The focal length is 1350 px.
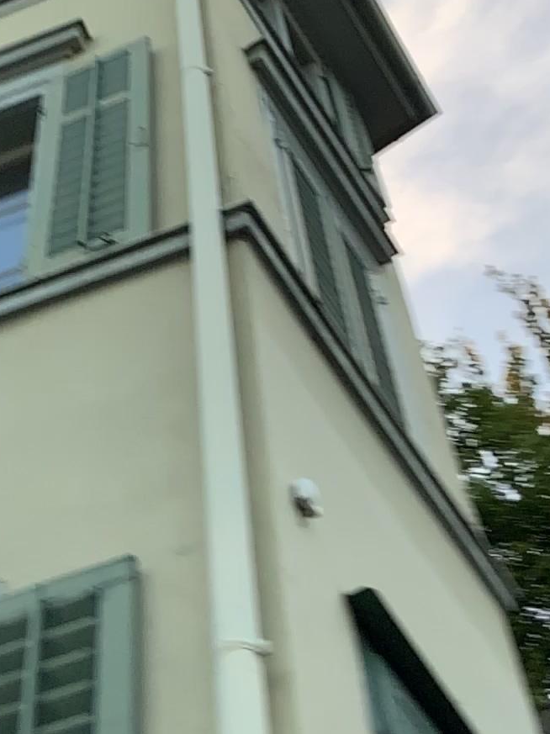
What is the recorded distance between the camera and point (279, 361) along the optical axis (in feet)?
13.1

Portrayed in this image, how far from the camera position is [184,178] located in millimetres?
4497

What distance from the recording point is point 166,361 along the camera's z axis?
3.98 metres

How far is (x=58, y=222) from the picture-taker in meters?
4.84

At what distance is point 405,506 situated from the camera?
471 cm

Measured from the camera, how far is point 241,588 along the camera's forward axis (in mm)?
3053

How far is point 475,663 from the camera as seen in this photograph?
4771 mm

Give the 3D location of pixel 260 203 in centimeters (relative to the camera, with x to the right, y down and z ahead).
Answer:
(-5, -56, 463)

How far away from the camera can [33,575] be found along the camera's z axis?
3.47 metres

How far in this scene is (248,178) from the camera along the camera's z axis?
472 centimetres
